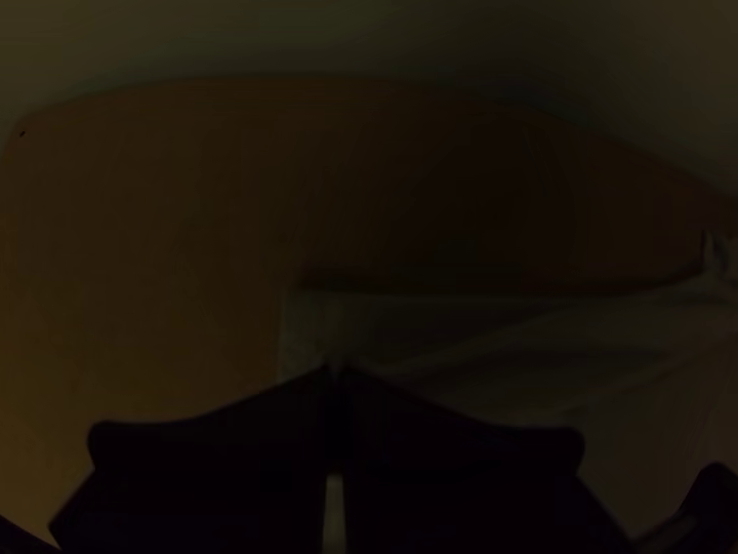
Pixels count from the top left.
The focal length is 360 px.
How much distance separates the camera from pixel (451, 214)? 21 centimetres from the camera.
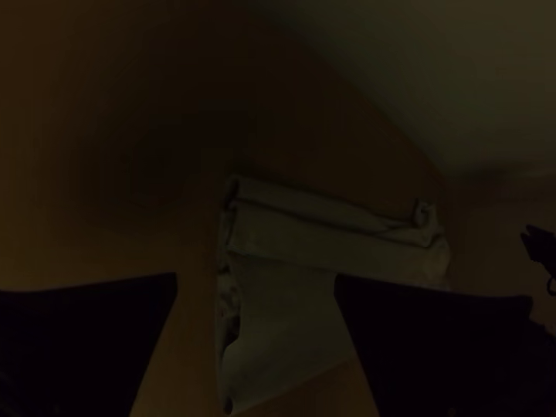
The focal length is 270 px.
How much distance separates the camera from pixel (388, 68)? 37 centimetres from the camera.
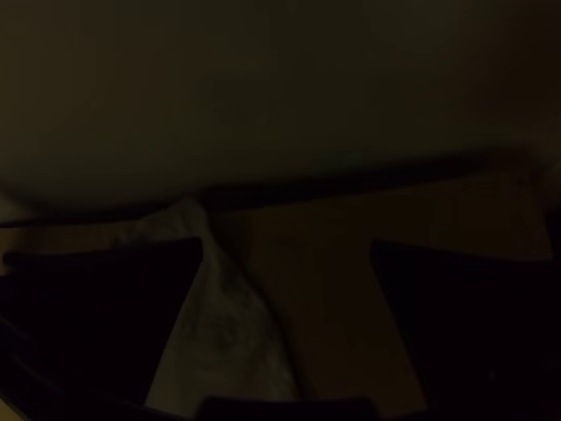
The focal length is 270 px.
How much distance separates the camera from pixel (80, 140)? 21 centimetres from the camera.
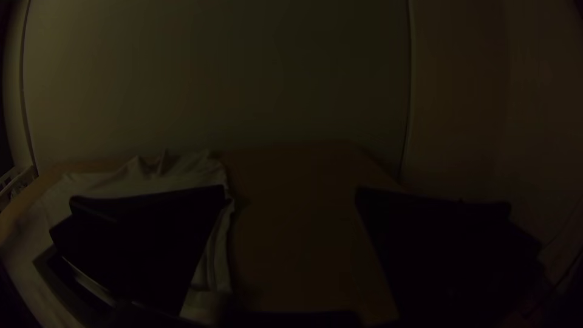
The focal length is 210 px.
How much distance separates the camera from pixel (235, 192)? 36 centimetres from the camera.
